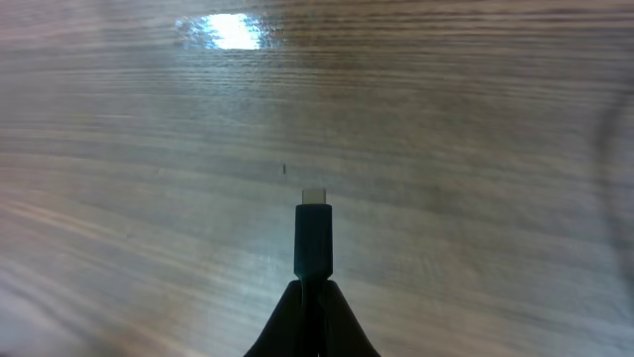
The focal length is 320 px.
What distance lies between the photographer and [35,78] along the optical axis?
25.2 cm

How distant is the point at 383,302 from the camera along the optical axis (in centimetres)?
17.5

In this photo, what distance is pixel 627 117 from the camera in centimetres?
12.1

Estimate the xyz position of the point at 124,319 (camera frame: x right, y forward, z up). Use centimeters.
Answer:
(-16.2, 27.2, -12.2)

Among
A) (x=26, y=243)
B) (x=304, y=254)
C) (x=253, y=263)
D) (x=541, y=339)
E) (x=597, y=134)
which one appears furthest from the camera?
(x=26, y=243)

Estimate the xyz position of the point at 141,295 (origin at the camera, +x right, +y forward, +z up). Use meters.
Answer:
(-0.139, 0.256, -0.094)

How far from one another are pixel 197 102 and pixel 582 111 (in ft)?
0.629

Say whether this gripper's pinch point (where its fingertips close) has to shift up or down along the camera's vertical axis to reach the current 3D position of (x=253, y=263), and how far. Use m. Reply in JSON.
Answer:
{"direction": "down", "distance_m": 0.020}

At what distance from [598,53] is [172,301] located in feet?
0.935

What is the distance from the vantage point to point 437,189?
15.3 centimetres

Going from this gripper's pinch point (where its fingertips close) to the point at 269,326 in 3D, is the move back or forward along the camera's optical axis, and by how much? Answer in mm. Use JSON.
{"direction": "back", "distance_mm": 29}

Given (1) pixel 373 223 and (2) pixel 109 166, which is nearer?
(1) pixel 373 223

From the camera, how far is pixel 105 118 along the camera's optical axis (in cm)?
23.0

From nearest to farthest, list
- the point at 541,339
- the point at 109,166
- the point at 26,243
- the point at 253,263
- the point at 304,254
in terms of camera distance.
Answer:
the point at 304,254 → the point at 541,339 → the point at 253,263 → the point at 109,166 → the point at 26,243

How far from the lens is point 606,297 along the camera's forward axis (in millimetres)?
135

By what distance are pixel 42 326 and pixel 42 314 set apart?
0.051 feet

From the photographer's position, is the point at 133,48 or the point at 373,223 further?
the point at 133,48

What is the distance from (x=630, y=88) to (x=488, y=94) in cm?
4.7

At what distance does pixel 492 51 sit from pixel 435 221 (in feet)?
0.261

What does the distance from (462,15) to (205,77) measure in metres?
0.139

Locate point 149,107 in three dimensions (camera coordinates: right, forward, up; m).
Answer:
(-0.109, 0.212, 0.046)

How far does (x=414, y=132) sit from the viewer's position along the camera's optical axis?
15.2 cm

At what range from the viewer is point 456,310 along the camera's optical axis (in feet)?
0.528

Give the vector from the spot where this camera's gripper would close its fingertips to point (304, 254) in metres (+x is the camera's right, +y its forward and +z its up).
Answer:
(-0.003, 0.003, 0.012)

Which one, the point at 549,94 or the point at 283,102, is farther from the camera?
the point at 283,102

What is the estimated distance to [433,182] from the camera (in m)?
0.153

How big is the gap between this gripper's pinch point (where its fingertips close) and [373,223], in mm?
81
